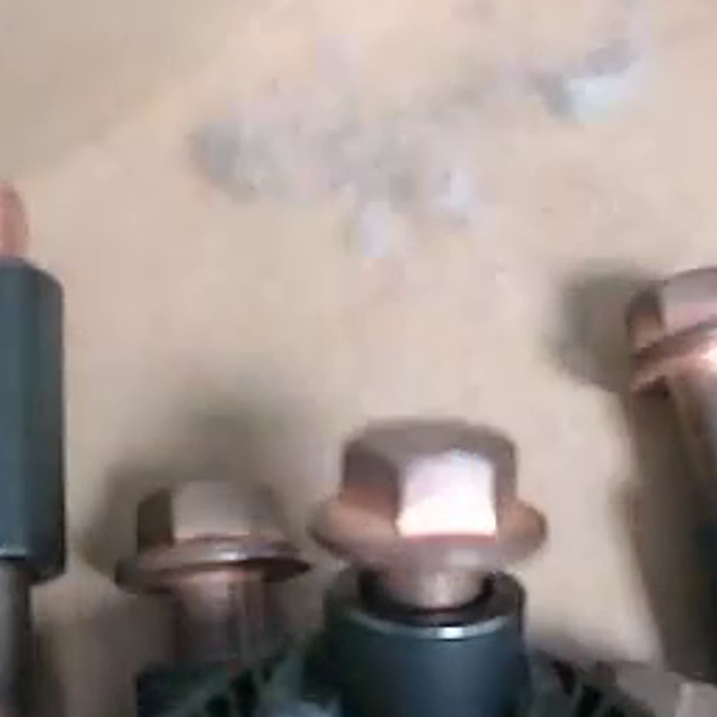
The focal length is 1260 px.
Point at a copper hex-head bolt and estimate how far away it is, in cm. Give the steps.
Location: (429, 513)
Opposite edges: (357, 434), (494, 571)
Apparent size = √((494 - 357)² + (571 - 434)²) = 194 px
True size ≈ 1.6 cm
Distance from the camera = focal length × true size / apparent size = 1260 × 1.6 / 194 = 10.4 cm
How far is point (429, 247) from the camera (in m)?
0.163
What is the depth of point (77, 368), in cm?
15.6
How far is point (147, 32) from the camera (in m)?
0.154
